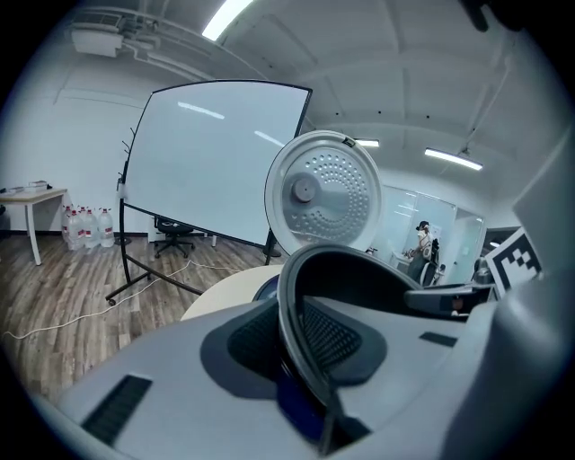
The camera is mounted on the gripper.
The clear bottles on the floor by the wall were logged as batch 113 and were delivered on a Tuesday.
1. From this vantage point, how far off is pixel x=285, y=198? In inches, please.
8.8 inches
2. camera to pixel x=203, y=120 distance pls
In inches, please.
21.0 inches
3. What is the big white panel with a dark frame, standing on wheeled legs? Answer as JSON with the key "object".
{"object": "whiteboard"}
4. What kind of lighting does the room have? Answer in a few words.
Bright ceiling strip lights
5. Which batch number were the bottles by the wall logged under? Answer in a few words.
Batch 113
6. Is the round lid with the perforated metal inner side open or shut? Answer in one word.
Open
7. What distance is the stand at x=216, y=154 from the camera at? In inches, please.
22.6 inches
